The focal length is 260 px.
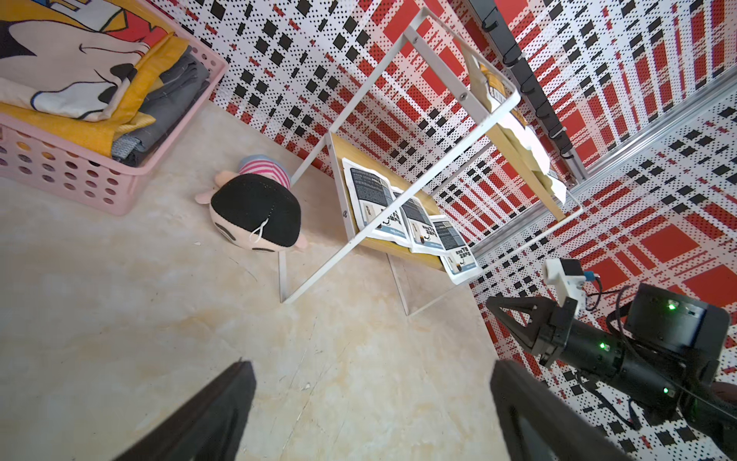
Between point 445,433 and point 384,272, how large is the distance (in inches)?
11.43

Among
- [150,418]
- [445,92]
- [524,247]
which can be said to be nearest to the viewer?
[150,418]

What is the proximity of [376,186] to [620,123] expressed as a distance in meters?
0.756

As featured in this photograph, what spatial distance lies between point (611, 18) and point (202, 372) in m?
0.876

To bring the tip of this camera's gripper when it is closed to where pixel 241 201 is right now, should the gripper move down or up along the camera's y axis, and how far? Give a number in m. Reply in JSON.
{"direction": "up", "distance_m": 0.081}

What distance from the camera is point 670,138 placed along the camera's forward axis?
686 millimetres

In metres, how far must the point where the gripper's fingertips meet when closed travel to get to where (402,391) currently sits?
0.390

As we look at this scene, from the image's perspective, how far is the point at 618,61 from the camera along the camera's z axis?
574 millimetres

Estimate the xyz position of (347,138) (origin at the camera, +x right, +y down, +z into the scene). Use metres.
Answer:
(-0.063, -0.212, 0.653)

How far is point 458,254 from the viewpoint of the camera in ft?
1.470

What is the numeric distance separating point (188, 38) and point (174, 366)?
18.57 inches

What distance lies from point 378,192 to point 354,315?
211 mm

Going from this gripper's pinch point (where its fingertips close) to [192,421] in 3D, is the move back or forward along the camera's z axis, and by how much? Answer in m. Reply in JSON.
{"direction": "back", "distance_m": 0.027}

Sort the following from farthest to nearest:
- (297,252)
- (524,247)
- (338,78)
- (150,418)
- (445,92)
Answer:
(524,247), (445,92), (338,78), (297,252), (150,418)

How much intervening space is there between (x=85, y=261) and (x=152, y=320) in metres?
0.080

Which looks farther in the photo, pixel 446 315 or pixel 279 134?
pixel 446 315

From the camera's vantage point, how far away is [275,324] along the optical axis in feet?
1.129

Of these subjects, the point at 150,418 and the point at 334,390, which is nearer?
the point at 150,418

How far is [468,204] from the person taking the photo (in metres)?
0.846

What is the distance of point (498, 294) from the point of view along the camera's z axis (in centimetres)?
87.4

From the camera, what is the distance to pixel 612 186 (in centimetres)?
74.3

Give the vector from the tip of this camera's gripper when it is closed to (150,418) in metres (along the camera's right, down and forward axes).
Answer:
(-0.189, 0.102, 0.125)

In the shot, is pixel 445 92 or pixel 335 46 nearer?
pixel 335 46

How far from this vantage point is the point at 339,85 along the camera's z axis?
56.4 cm

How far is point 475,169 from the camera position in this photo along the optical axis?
0.753 metres

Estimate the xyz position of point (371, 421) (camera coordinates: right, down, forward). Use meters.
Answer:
(-0.001, 0.251, 0.359)

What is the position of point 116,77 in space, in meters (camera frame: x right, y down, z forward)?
(-0.274, -0.151, 0.277)
